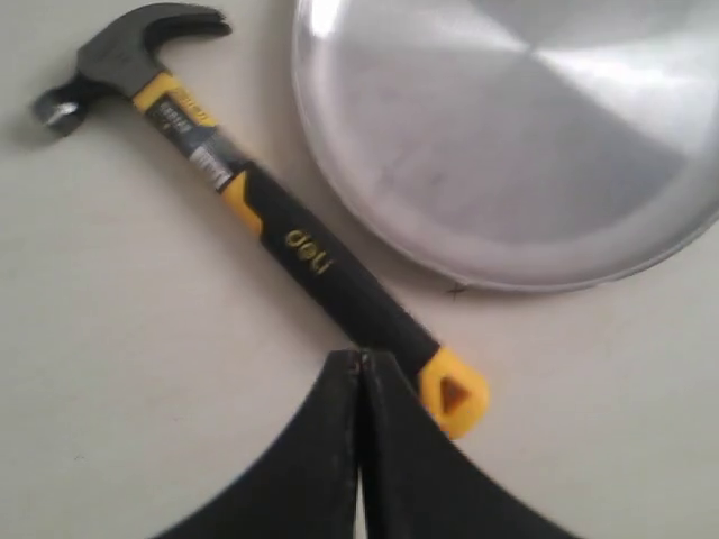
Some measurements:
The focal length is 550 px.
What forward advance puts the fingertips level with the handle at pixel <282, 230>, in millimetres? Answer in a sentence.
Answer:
In the pointing direction, the distance still to close between the jaws and the handle at pixel <282, 230> is 156 mm.
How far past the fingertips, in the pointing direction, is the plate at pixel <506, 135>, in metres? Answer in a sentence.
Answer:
Looking down the gripper's axis, the fingertips are behind the plate at pixel <506, 135> by 0.197 m.
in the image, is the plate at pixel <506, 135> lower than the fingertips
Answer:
No.
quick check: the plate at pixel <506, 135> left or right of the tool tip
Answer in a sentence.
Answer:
The side of the gripper that the plate at pixel <506, 135> is on is the right.
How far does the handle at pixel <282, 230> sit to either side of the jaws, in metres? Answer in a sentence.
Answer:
Laterally, the handle at pixel <282, 230> lies away from the gripper tips by 0.039 m to the left.
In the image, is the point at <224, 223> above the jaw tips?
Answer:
Yes.
